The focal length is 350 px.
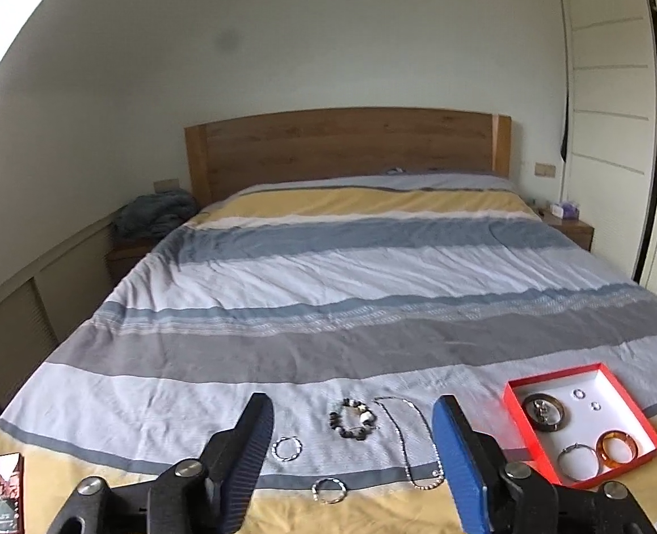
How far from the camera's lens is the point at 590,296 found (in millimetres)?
732

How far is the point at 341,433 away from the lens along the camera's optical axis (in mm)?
435

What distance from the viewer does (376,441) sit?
423 mm

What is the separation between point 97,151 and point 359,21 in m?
1.588

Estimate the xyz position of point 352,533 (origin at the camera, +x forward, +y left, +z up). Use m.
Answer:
(0.297, -0.021, -0.285)

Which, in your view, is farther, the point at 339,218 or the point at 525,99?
the point at 525,99

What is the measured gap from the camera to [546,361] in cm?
52.7

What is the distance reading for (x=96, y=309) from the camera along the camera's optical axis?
1538 millimetres

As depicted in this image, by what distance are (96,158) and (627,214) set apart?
2.875 m

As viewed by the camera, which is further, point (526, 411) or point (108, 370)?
point (108, 370)

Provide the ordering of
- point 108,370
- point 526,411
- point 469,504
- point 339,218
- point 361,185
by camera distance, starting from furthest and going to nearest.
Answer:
point 361,185 > point 339,218 > point 108,370 > point 526,411 > point 469,504

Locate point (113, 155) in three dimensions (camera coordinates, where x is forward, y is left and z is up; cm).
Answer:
(169.9, 125.4, 68.8)

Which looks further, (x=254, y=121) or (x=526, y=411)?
(x=254, y=121)

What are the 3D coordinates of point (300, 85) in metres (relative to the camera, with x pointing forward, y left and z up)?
(1.750, 0.164, 1.005)

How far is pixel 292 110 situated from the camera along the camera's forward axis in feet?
5.827

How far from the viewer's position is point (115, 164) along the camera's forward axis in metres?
1.727

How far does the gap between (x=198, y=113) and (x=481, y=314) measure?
181.2 centimetres

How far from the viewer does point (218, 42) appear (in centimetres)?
163.3

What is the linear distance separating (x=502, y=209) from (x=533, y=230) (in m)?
0.240

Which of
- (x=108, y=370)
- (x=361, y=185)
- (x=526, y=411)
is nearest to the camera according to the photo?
(x=526, y=411)

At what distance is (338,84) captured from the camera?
1752 millimetres

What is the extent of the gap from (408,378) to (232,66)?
188.3 centimetres

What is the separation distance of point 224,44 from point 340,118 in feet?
2.696
